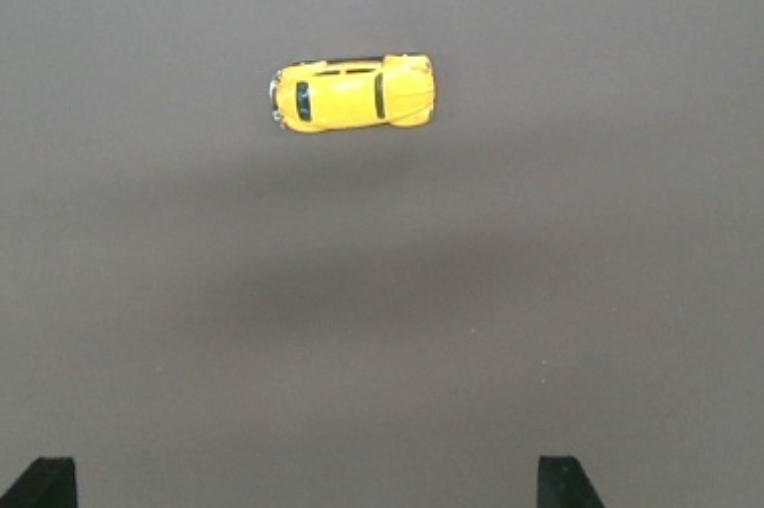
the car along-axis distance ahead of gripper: 0.349 meters
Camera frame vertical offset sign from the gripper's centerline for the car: up
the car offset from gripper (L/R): right 0.006 meters
